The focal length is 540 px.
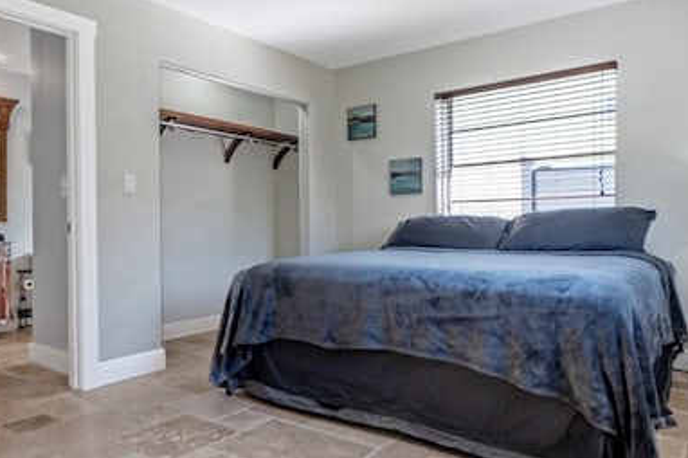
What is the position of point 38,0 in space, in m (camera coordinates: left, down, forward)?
(1.72, -1.28, 2.99)

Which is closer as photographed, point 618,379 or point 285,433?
point 618,379

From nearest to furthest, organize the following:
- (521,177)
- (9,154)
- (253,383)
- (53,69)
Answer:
(253,383)
(53,69)
(521,177)
(9,154)

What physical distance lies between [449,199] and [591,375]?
293 centimetres

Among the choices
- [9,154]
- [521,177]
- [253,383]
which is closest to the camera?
[253,383]

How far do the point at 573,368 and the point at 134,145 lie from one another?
287cm

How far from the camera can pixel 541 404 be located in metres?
2.03

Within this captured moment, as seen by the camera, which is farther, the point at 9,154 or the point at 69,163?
the point at 9,154

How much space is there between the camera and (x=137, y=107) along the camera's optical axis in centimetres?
350

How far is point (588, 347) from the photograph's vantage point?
1852 millimetres

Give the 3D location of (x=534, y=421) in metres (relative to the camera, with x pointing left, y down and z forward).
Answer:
(-0.71, 0.72, 2.04)

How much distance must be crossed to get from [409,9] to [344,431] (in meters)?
2.90

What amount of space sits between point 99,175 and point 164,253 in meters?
1.54

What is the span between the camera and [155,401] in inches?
114

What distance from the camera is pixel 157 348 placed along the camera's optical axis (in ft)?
11.7

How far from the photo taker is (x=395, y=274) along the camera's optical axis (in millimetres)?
2447

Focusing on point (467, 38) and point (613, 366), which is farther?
point (467, 38)

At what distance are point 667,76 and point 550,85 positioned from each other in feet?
2.51

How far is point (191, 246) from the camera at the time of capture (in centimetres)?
498

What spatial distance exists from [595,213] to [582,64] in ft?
3.88

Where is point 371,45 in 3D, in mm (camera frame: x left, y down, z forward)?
(-231, -1561, 4667)

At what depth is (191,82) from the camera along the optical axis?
5.04 metres

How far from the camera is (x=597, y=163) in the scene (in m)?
3.96
